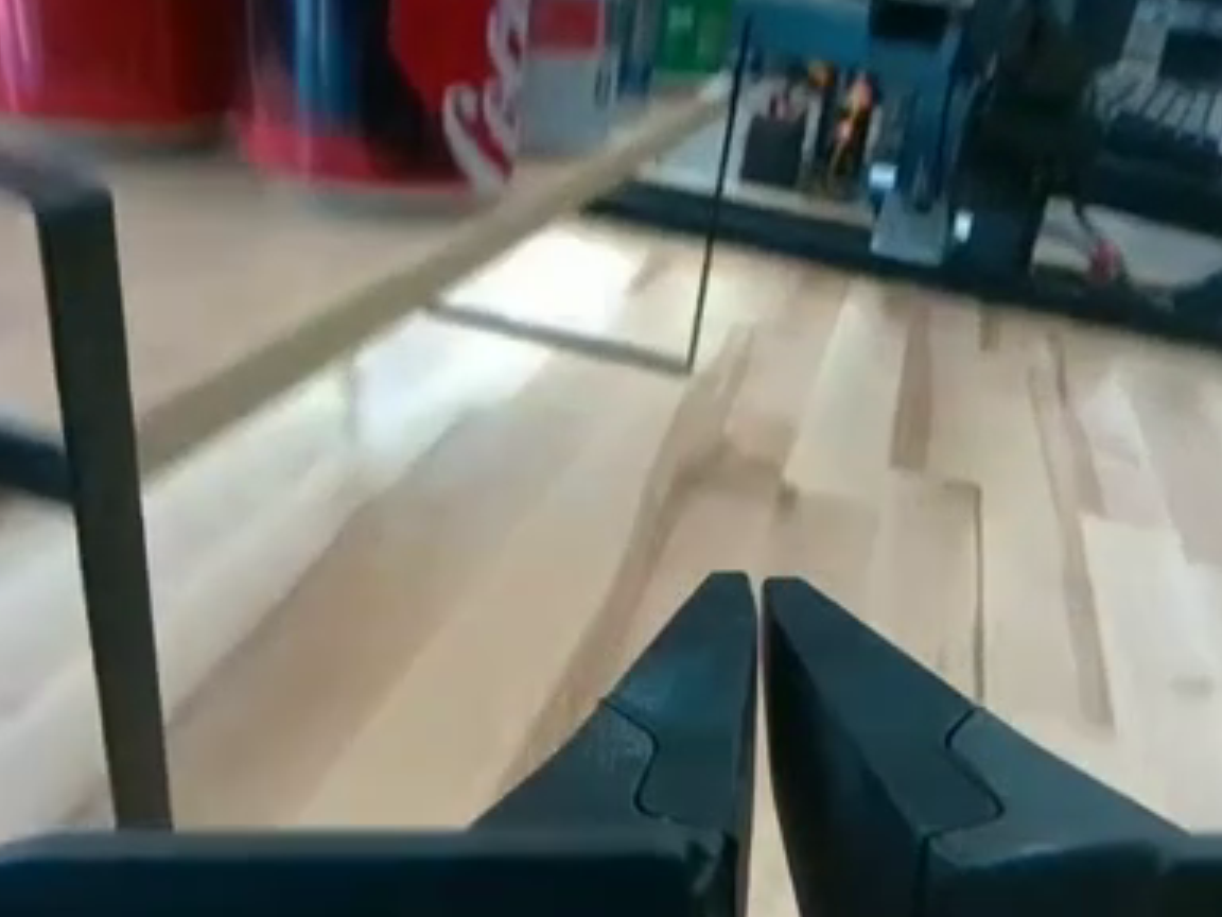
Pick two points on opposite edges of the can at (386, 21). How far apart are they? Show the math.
Actual size: about 5.8 cm
Edges: (249, 18), (525, 25)
Apparent size = sqrt((525 - 249)^2 + (25 - 18)^2) = 276 px
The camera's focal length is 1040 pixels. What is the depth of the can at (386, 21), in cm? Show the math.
Distance = focal length * actual size / apparent size = 1040 * 5.8 / 276 = 21.9 cm
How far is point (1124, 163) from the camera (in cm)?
96.4
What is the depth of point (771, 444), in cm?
48.7
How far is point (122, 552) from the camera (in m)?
0.140
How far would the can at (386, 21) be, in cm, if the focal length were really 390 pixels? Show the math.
Distance = focal length * actual size / apparent size = 390 * 5.8 / 276 = 8.2 cm
